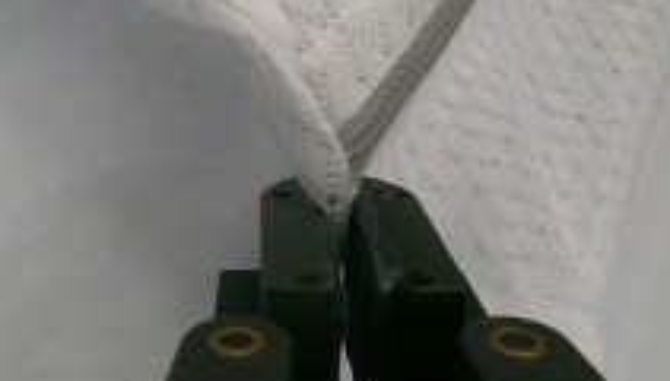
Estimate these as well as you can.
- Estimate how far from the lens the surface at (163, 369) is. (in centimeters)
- Depth: 10.9cm.
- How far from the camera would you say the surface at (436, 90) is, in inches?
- Roughly 5.8in.
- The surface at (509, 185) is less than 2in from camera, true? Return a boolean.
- false
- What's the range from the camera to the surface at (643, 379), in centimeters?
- Somewhere near 15.6cm.
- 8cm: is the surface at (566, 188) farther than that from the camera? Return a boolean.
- true
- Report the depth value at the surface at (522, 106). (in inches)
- The depth is 6.3in.
